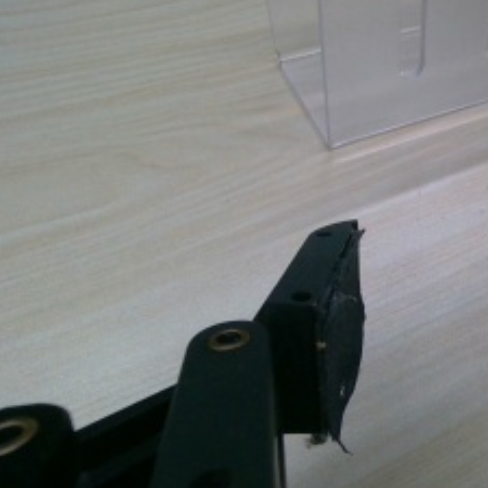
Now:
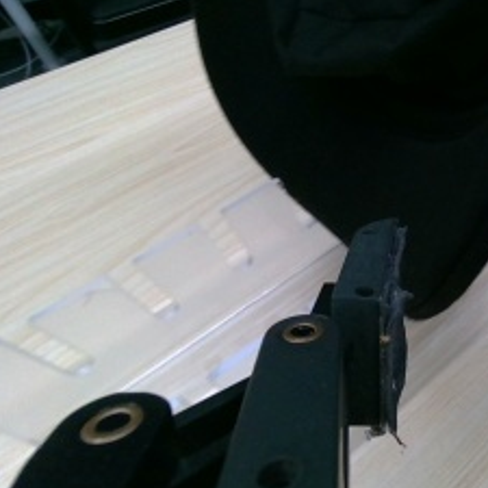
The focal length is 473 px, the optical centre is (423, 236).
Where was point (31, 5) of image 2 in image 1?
out of view
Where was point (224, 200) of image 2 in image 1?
out of view
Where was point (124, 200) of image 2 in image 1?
out of view
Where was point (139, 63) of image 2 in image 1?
out of view
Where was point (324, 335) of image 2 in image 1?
on the gripper
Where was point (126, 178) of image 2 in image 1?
out of view
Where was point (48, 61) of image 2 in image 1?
out of view
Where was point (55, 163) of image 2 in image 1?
out of view
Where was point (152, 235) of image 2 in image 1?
out of view
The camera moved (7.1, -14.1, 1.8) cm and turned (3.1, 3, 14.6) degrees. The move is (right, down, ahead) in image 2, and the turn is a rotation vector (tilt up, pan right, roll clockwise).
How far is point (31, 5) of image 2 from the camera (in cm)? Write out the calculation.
Same point in image 1: out of view, so can't triangulate
Depth ≈ 139.9 cm
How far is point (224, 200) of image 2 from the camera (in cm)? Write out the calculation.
Same point in image 1: out of view, so can't triangulate
Depth ≈ 29.9 cm
